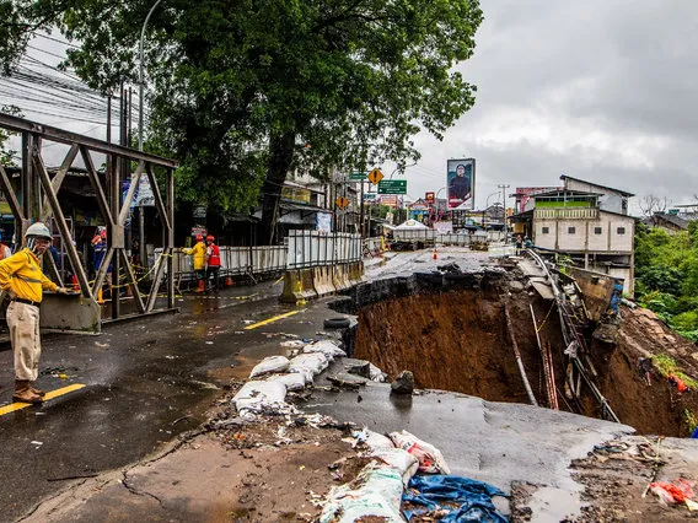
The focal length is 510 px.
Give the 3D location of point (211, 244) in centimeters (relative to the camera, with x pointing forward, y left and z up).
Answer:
(1560, 412, 50)

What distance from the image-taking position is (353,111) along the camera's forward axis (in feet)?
62.9

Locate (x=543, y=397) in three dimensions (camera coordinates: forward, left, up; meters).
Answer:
(15.59, -5.97, -4.16)

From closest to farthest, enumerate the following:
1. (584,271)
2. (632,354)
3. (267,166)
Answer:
1. (632,354)
2. (584,271)
3. (267,166)

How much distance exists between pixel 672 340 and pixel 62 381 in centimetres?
1582

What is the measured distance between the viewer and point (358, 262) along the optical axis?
18.0 m

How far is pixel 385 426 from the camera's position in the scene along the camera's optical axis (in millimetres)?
4867

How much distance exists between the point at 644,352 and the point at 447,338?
6.63m

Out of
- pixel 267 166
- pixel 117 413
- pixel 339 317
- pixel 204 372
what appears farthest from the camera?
pixel 267 166

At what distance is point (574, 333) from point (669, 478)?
1091 cm

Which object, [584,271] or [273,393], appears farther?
[584,271]

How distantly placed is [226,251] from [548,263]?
1335 cm

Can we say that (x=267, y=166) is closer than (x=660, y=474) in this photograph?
No

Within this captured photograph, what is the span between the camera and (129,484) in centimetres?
356

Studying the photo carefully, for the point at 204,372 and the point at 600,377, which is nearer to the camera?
the point at 204,372

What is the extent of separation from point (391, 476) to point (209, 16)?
634 inches

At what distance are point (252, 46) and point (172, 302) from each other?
28.6 ft

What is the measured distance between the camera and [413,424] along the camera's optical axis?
498 centimetres

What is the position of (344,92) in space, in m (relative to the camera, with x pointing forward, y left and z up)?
(17.76, 0.14, 5.84)

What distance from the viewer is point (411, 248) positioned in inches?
1732

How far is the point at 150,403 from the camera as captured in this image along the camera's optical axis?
5300 millimetres

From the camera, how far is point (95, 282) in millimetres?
8121

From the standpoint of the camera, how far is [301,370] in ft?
20.4
